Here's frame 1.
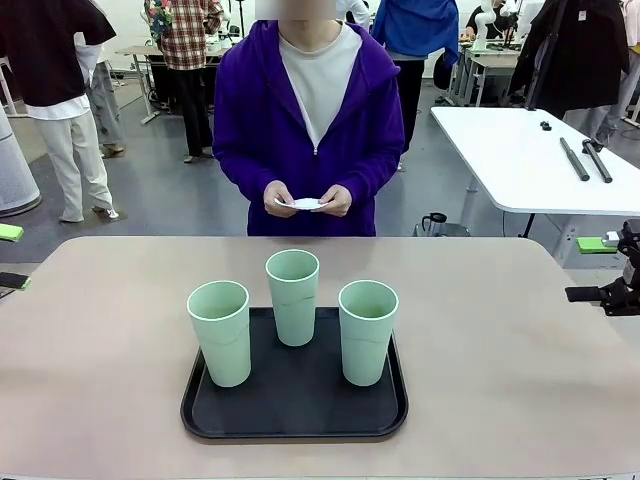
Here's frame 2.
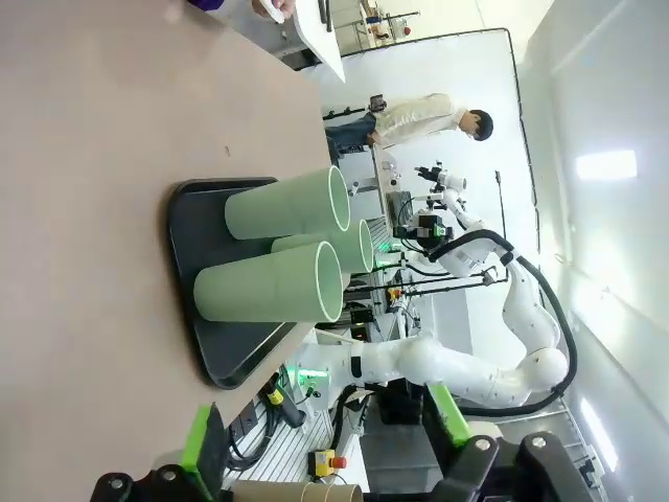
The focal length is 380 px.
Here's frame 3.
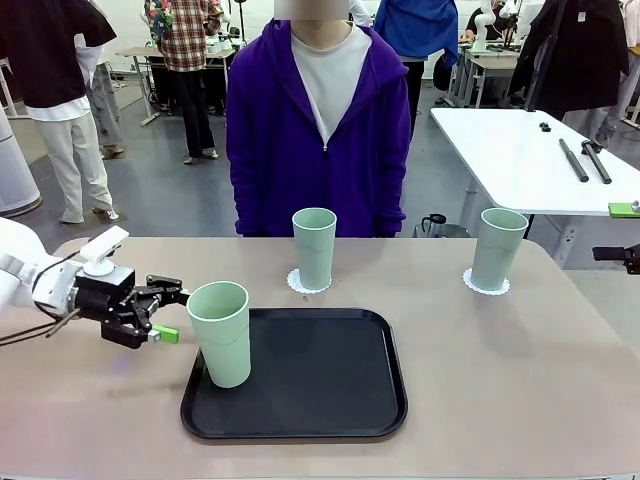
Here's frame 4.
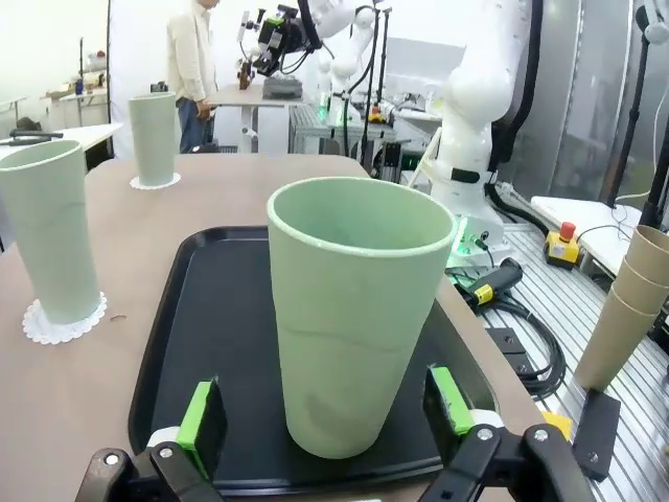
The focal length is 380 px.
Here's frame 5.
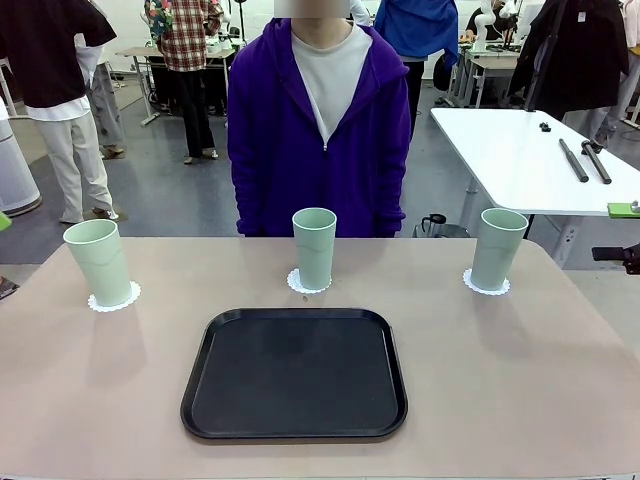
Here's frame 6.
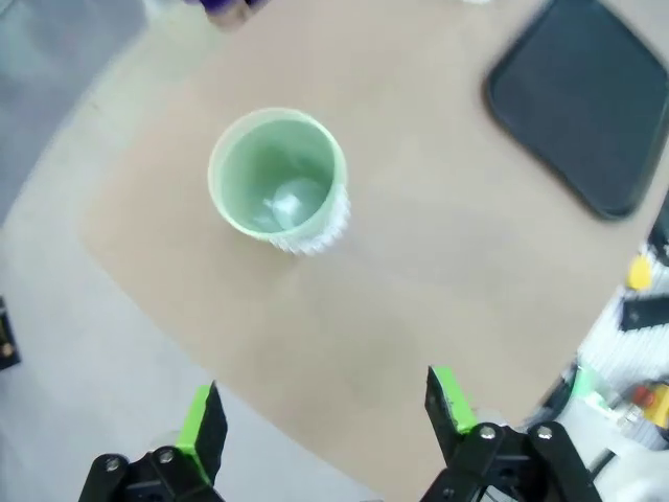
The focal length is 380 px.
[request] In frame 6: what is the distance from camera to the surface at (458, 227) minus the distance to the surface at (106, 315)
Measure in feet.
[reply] Something like -2.8 feet.
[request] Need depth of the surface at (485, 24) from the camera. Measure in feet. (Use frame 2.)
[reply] Somewhere near 11.5 feet.
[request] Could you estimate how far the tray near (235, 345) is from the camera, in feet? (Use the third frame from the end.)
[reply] That's 1.0 feet.
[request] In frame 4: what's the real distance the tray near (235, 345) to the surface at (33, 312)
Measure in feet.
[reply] roughly 0.7 feet
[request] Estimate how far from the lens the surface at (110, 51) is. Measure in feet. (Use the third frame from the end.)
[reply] Close to 7.7 feet.
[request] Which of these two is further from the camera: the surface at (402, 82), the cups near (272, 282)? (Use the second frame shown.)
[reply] The surface at (402, 82) is further.
